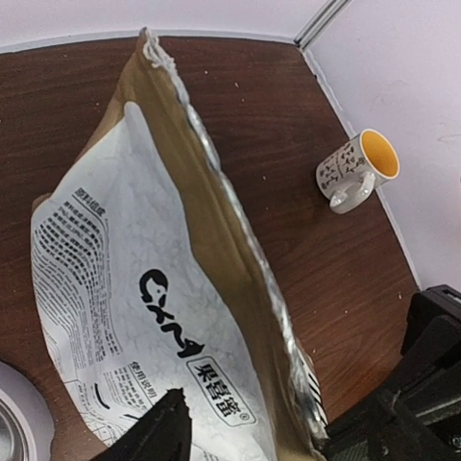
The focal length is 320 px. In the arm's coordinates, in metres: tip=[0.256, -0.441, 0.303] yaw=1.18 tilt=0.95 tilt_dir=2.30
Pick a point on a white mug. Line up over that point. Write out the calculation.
White mug: at (365, 163)
Spot straight below the gripper: (227, 396)
Gap right in the image ≈ 0.242 m
Gap up in the image ≈ 0.290 m
Image right, in the arm's axes = (cos(yaw), sin(yaw)) = (cos(1.18), sin(1.18)) = (0.381, 0.925)
Image up, in the arm's axes = (-sin(yaw), cos(yaw)) = (-0.925, 0.381)
Move = gap right · image right + gap up · image up = 0.242 · (0.381, 0.925) + 0.290 · (-0.925, 0.381) = (-0.176, 0.334) m
New position = tip + move = (0.256, -0.441) + (-0.176, 0.334) = (0.080, -0.107) m
Length of the move = √((-0.176)² + 0.334²) = 0.378 m
Lined up to begin with (within 0.02 m)? 0.378 ≥ 0.02, so no
